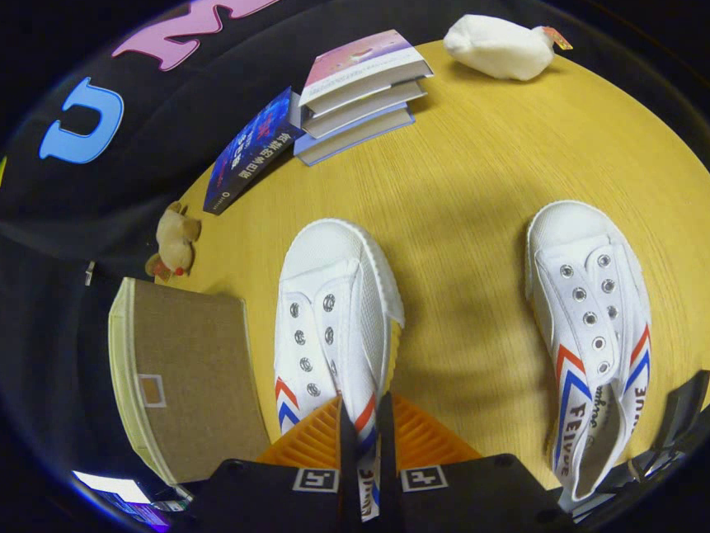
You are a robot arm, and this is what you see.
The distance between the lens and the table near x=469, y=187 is 23.5cm.
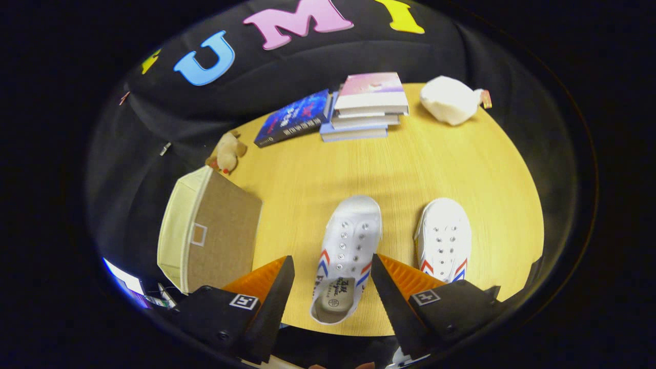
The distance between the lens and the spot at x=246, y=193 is 34.3cm.
